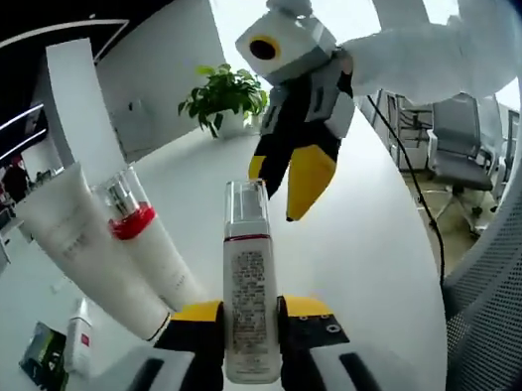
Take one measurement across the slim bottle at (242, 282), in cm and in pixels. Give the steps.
Real size: about 2.7 cm
Edge pixels: (223, 283), (276, 281)
Size in the image = sqrt((276 - 223)^2 + (283 - 281)^2) = 53 px
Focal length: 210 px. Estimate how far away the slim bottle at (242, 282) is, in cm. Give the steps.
Depth = focal length * real size / size in the image = 210 * 2.7 / 53 = 10.7 cm
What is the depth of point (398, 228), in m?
0.232
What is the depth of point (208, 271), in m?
0.255
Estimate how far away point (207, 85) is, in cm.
78.0
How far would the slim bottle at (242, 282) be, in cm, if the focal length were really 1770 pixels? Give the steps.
Depth = focal length * real size / size in the image = 1770 * 2.7 / 53 = 90.2 cm
